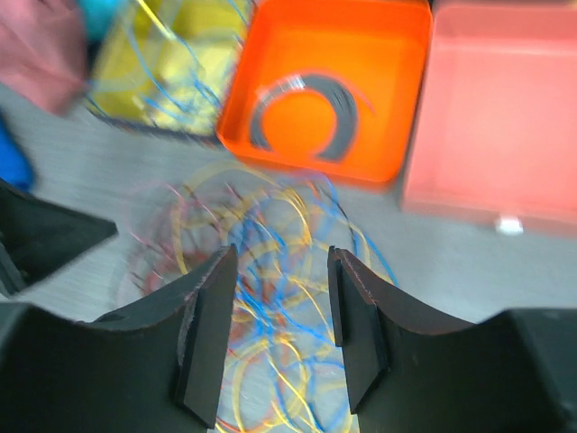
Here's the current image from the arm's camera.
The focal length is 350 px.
### From this vantage point, how far off is pixel column 435, row 157, in centimetres? Just the number.
36.1

### At what distance from the camera does pixel column 356, row 227 appear, in centimetres? Just the number.
36.7

### Estimate the camera's range to pixel column 300, row 302. Report lengths in centimetres. Just the number.
36.1

### Guess how far pixel column 148, row 210 is from the lens. Report lengths in centimetres. Just the number.
42.2

### Check whether pixel column 545, row 236 lies at a greater depth than pixel column 149, row 393.
Yep

### How far does the camera sit from pixel column 306, row 332, in centimetres? Just the number.
35.4

### What's the 3D distance pixel column 356, row 227 to pixel column 545, row 236, in centimetres? Just the number.
17.6

